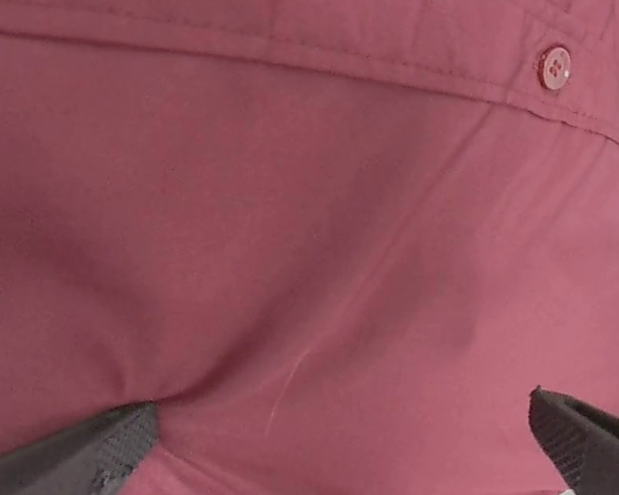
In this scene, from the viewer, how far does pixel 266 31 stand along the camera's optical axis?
0.205 feet

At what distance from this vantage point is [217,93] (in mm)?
64

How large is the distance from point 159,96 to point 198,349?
0.050 metres

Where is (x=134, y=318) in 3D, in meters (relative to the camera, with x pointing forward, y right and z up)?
(0.074, -0.032, -0.014)

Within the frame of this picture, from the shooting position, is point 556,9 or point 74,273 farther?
point 556,9

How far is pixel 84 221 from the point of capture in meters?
0.063

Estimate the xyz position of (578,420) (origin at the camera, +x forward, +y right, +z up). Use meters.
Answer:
(0.074, 0.056, -0.038)

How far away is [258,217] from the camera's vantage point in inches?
3.02

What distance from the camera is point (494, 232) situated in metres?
0.105

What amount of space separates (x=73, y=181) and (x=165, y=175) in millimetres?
15

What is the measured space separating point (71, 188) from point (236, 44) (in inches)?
1.39

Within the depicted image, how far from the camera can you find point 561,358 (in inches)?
6.24

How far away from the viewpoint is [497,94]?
0.087 meters

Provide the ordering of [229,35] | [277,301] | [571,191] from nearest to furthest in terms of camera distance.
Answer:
[229,35], [277,301], [571,191]

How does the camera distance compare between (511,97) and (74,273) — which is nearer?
(74,273)

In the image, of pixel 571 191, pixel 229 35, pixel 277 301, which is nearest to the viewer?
pixel 229 35

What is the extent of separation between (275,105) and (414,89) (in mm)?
30

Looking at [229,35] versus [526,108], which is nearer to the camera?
[229,35]

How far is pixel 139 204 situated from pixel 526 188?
3.85 inches

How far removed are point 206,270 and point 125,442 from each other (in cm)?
4.0

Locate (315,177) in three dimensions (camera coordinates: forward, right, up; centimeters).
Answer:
(7.8, 0.1, 1.3)

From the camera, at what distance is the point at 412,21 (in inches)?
2.84

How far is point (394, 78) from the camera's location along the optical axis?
76 millimetres
